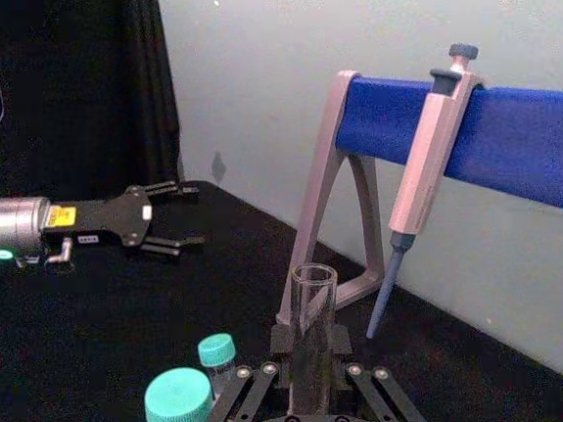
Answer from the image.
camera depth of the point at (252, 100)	70 cm.
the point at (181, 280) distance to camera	52 cm.
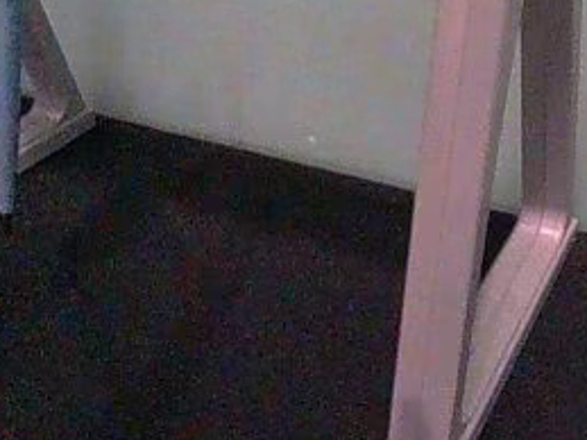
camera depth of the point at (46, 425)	34 cm.
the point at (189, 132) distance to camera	52 cm.
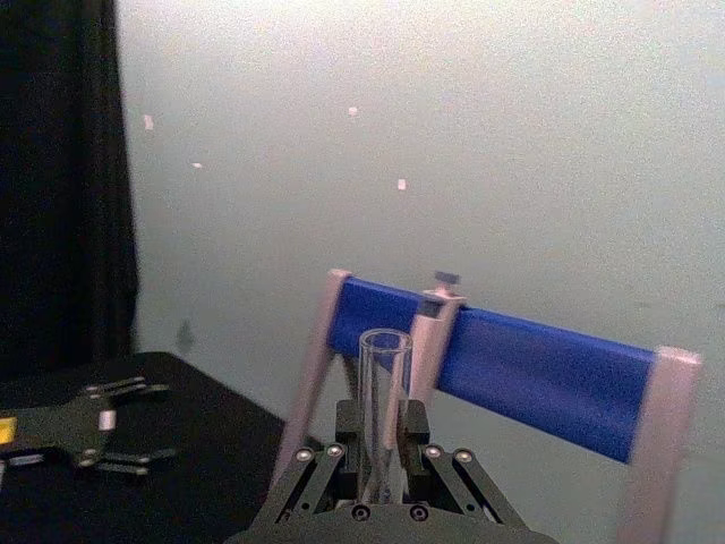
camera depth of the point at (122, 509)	47 cm.
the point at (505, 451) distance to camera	45 cm.
